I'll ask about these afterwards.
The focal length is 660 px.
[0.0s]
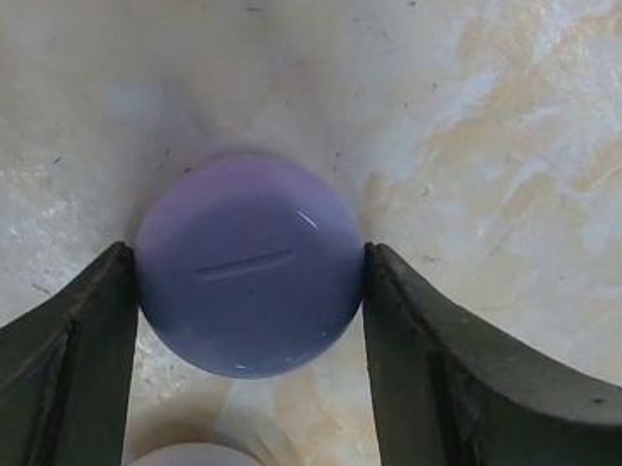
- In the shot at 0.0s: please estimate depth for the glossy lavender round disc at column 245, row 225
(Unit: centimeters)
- 13.1 cm
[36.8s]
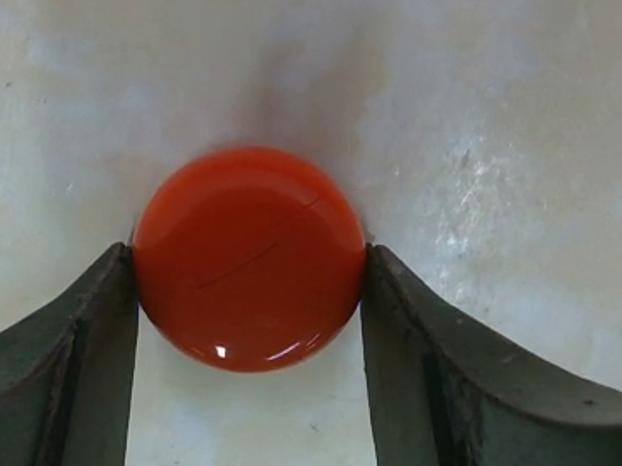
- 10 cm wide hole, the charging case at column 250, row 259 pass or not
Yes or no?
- yes
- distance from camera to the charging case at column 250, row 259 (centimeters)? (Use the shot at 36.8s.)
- 13.3 cm
